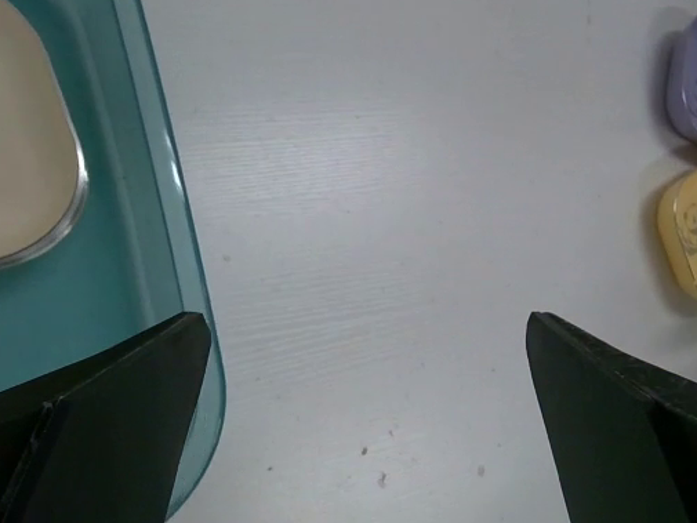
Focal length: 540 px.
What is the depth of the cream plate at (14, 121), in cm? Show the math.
Actual size ≈ 12.6 cm
Edge pixels: (14, 7), (14, 264)
Size in the image = 264 - 7 = 257 px
Distance from the camera = focal length × actual size / size in the image = 540 × 12.6 / 257 = 26.5 cm
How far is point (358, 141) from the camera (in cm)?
41.1
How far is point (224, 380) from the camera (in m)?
0.28
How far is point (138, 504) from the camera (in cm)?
10.9
